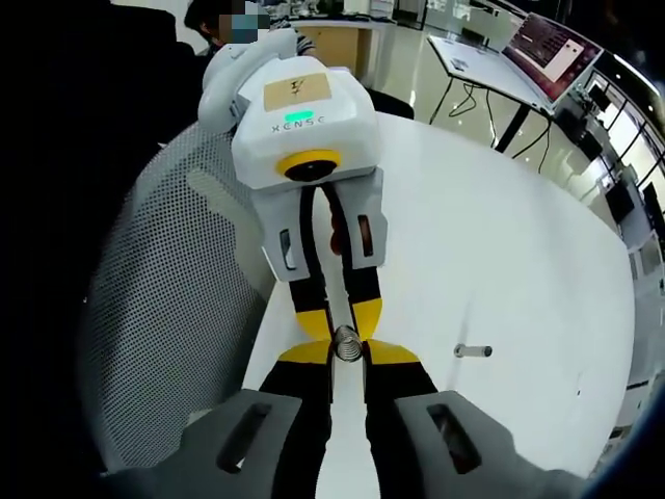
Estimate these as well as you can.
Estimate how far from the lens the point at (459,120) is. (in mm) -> 1578mm
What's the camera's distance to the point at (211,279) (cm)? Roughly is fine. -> 20cm
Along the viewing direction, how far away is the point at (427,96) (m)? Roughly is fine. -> 1.82m
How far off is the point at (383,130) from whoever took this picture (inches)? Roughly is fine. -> 14in
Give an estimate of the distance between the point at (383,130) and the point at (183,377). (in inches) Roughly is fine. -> 19in
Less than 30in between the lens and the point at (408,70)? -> no
